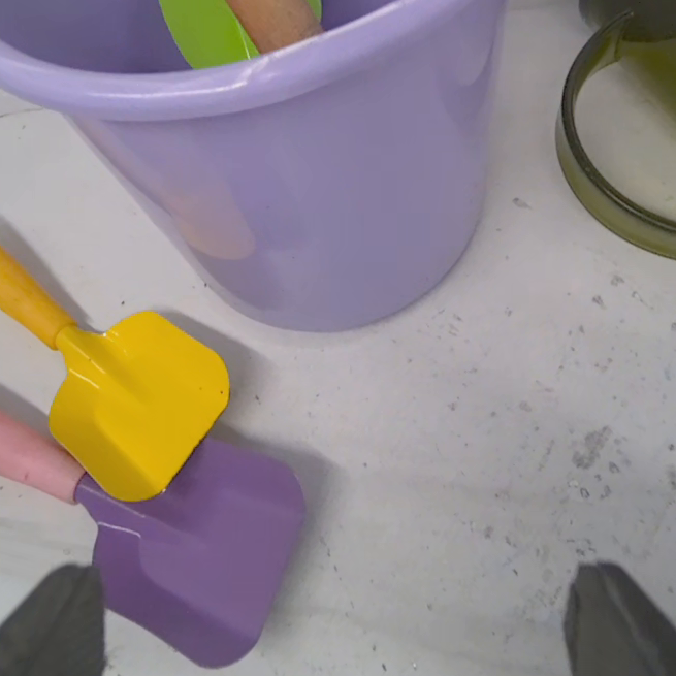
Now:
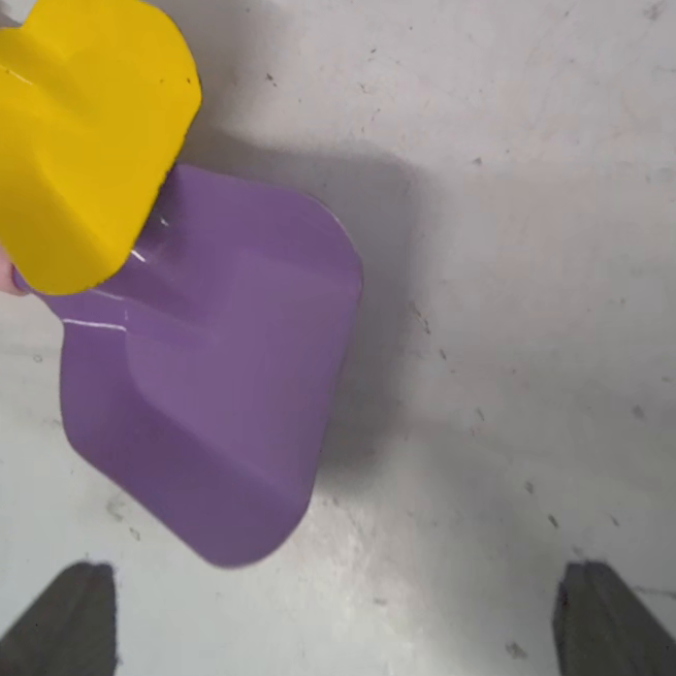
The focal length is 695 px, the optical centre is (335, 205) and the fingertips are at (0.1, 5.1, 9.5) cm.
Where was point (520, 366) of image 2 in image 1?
[375, 578]
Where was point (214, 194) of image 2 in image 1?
[223, 457]
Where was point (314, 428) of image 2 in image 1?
[265, 597]
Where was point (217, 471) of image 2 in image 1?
[198, 619]
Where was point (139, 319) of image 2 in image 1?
[149, 528]
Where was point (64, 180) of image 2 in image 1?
[118, 433]
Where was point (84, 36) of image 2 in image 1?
[146, 350]
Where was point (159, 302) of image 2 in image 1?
[165, 518]
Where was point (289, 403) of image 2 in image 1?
[248, 584]
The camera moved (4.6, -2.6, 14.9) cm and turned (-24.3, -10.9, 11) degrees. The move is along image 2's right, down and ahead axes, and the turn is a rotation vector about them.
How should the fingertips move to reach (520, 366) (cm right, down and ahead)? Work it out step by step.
In image 1: (375, 578)
Lens distortion: small, but non-square pixels can throw off triangulation
Depth by eye ≈ 13.9 cm
Right of the camera ≈ 3.7 cm
Down from the camera ≈ 3.0 cm
Offset = (right, down, depth) - fingertips = (3.7, 3.0, 13.9) - (0.1, 5.1, 9.5) = (3.6, -2.1, 4.4) cm
Is that point where the fingertips would close? no
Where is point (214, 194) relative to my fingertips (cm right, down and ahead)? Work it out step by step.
In image 1: (223, 457)
Lens distortion: small
Corrected for the turn = (223, 457) rotated by (24.3, 10.9, -11) degrees = (379, 155)
Disparity in x = 379 - 214 = 165 px
Pixels from centre = 379 - 335 = 44 px
Depth = (focal length · move right - pixels from centre · move ahead) / disparity = (695 · 4.6 - 44 · 14.9) / 165 = (3197 - 655.6) / 165 = 2541.4 / 165 = 15.4 cm
Right of the camera = (x - centre x) · depth / focal length = (214 - 335) · 15.4 / 695 = -2.7 cm
Down from the camera = (y - centre y) · depth / focal length = (194 - 205) · 15.4 / 695 = -0.2 cm
Offset = (right, down, depth) - fingertips = (-2.7, -0.2, 15.4) - (0.1, 5.1, 9.5) = (-2.8, -5.3, 5.9) cm
Is that point where the fingertips would close? no
